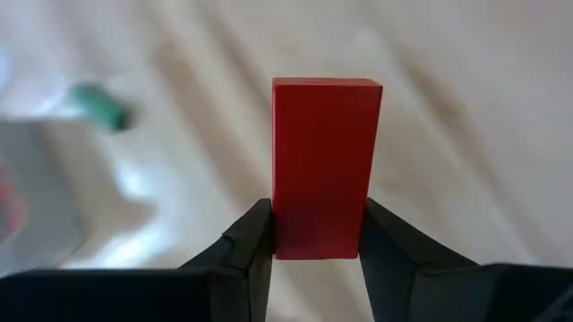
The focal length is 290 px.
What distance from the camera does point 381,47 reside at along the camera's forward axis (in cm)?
20.0

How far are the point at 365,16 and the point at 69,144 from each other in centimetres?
35.5

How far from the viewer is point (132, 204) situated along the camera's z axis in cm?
31.0

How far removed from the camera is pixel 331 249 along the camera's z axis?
0.097 meters

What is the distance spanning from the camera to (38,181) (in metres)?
0.321

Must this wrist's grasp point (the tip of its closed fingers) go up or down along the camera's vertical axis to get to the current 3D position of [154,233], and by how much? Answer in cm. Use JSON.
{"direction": "down", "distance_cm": 5.4}

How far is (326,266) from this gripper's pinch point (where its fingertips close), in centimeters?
13.8

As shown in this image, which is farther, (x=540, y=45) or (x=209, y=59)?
(x=209, y=59)

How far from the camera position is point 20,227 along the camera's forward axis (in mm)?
283

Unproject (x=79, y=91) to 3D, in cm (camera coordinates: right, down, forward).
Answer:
(-23.6, -8.1, 32.3)

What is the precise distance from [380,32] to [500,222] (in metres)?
0.148

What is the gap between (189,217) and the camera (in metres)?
0.280

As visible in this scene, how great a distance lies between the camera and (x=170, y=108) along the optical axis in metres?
0.277

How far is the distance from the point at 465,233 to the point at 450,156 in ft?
0.172

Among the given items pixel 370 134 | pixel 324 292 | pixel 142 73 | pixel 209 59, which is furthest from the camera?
pixel 142 73

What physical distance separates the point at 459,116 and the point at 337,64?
9.0cm

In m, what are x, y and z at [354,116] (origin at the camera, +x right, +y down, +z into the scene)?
(0.018, -0.013, 0.080)

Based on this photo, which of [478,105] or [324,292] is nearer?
[478,105]

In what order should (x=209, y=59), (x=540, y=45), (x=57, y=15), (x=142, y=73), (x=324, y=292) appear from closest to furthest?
(x=540, y=45) < (x=324, y=292) < (x=209, y=59) < (x=142, y=73) < (x=57, y=15)

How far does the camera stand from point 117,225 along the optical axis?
32.2 cm

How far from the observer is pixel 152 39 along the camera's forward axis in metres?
0.278

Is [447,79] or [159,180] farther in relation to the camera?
[159,180]

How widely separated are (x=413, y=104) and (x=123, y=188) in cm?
29.7

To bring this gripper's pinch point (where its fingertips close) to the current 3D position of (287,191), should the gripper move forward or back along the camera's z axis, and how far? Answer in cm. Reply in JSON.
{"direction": "back", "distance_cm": 2.1}

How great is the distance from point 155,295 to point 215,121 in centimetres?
23.6

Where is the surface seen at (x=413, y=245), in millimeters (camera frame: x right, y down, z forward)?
(31, 20, 71)

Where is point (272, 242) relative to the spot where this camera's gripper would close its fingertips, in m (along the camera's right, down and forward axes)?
(-0.015, 0.006, -0.016)
